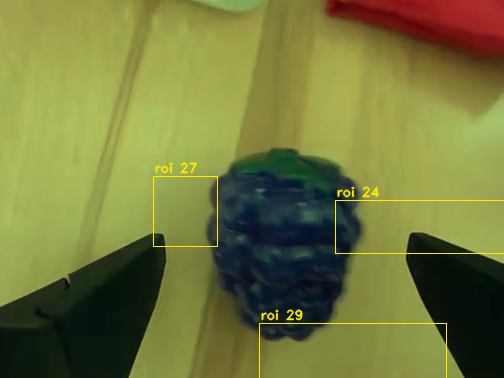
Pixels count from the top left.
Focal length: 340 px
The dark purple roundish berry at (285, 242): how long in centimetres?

5.9 centimeters

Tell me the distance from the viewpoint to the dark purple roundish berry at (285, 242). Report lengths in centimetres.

9.0 centimeters

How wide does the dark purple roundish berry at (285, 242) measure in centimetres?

4.1 centimeters

